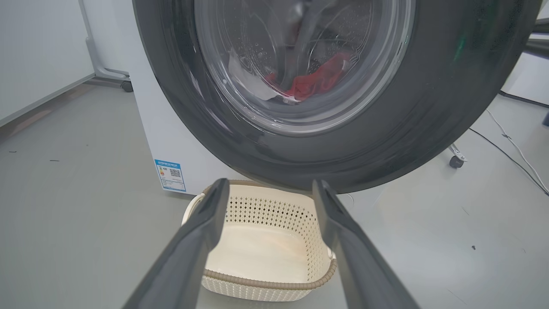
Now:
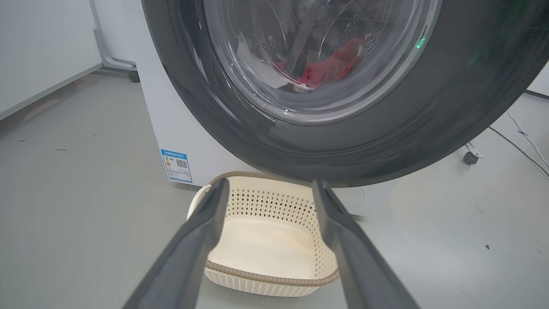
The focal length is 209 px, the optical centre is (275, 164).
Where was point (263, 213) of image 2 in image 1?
[256, 220]
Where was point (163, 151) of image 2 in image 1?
[156, 161]
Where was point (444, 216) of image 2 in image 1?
[432, 219]
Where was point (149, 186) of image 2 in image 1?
[143, 195]
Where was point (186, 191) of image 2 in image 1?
[180, 200]
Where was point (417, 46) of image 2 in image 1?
[394, 61]
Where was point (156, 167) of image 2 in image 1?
[149, 176]
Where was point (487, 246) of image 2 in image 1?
[473, 247]
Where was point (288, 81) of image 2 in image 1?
[277, 94]
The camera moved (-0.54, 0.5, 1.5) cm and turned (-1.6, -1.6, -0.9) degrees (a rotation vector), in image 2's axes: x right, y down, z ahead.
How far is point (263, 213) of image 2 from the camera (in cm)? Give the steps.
Match in image 1: (256, 220)
Lens distortion: small
Corrected for the turn = (256, 220) rotated by (1.6, 1.6, 0.9) degrees = (261, 213)
Disparity in x = 261 − 263 = -2 px, too small to triangulate
Depth by eye ≈ 50.1 cm
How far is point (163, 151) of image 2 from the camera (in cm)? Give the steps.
Match in image 1: (156, 161)
Lens distortion: small
Corrected for the turn = (156, 161) rotated by (1.6, 1.6, 0.9) degrees = (164, 153)
Disparity in y = 153 − 151 = 2 px, too small to triangulate
Depth by eye ≈ 47.8 cm
